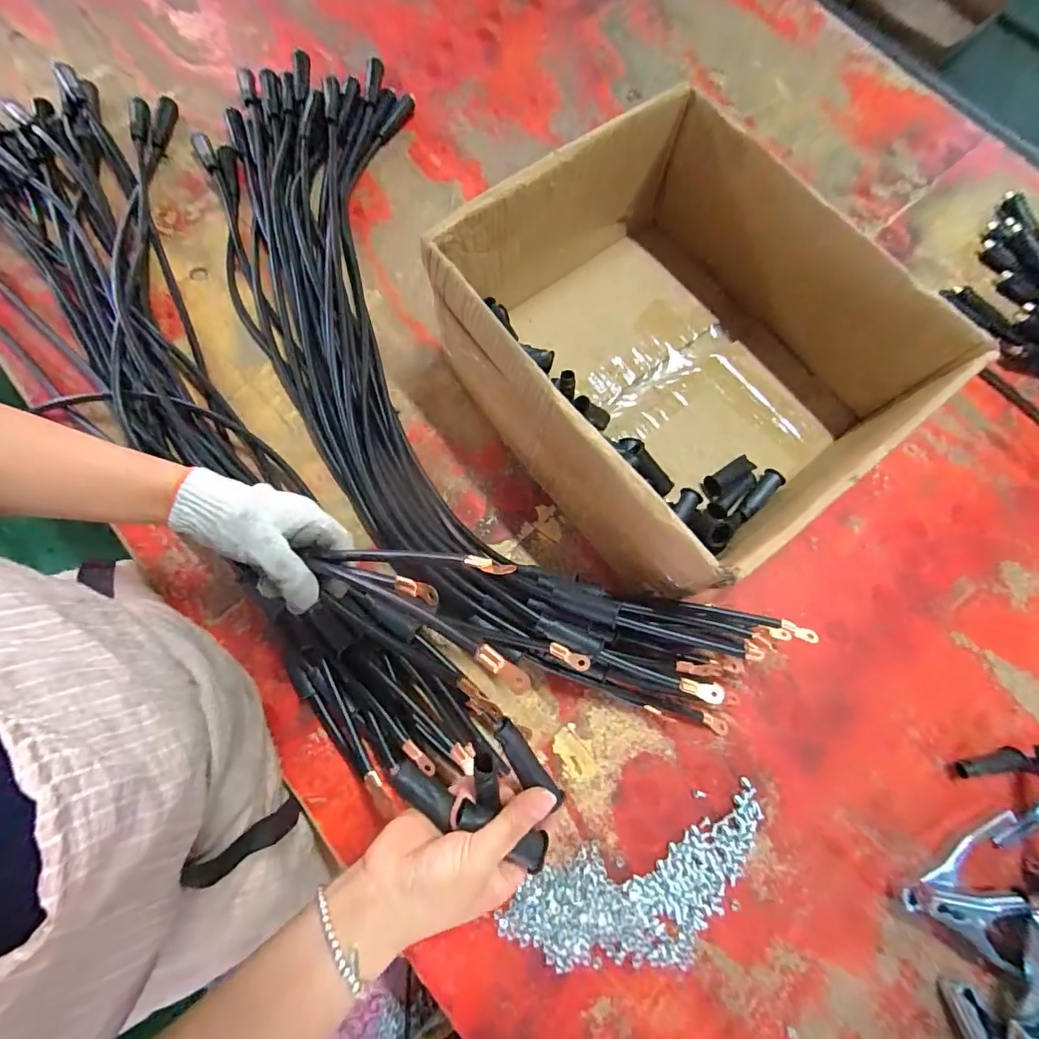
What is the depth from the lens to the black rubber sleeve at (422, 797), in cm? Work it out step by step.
Edges: (391, 768), (451, 816)
Real span parallel to the image plane ≈ 5.1 cm
Span in the image = √((451 - 391)² + (816 - 768)²) = 77 px
Focal length ≈ 490 px
Distance = focal length · real span / span in the image = 490 · 5.1 / 77 = 32.5 cm
